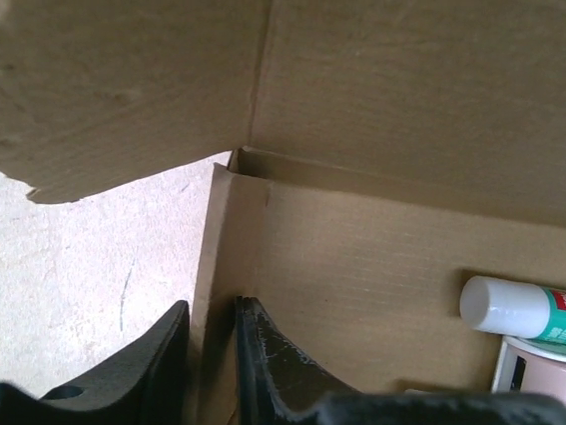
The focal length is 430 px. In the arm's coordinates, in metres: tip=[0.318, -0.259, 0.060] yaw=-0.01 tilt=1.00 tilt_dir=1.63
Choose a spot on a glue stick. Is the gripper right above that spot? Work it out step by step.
Glue stick: pixel (526, 310)
Spot straight below the gripper: (218, 304)
Offset right in the picture ≈ 0.106 m
Offset up in the picture ≈ -0.003 m
Picture right, in the arm's axes = (cos(yaw), sin(yaw)) = (cos(-0.01), sin(-0.01)) = (1.000, -0.010)
Picture up, in the arm's axes = (-sin(yaw), cos(yaw)) = (0.010, 1.000)
Move = offset right · picture right + offset up · picture up = 0.106 · (1.000, -0.010) + (-0.003) · (0.010, 1.000) = (0.106, -0.004) m
New position = tip + move = (0.318, -0.259) + (0.106, -0.004) = (0.424, -0.263) m
Length of the move = √(0.106² + (-0.004)²) = 0.106 m
Lined up (within 0.02 m)? 0.106 ≥ 0.02, so no
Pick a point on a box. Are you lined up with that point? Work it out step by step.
Box: pixel (435, 115)
Spot straight below the gripper: (218, 304)
Offset right in the picture ≈ 0.050 m
Offset up in the picture ≈ 0.033 m
Picture right, in the arm's axes = (cos(yaw), sin(yaw)) = (cos(-0.01), sin(-0.01)) = (1.000, -0.010)
Picture up, in the arm's axes = (-sin(yaw), cos(yaw)) = (0.010, 1.000)
Move = offset right · picture right + offset up · picture up = 0.050 · (1.000, -0.010) + 0.033 · (0.010, 1.000) = (0.050, 0.033) m
New position = tip + move = (0.318, -0.259) + (0.050, 0.033) = (0.368, -0.226) m
Length of the move = √(0.050² + 0.033²) = 0.060 m
Lined up (within 0.02 m)? 0.060 ≥ 0.02, so no
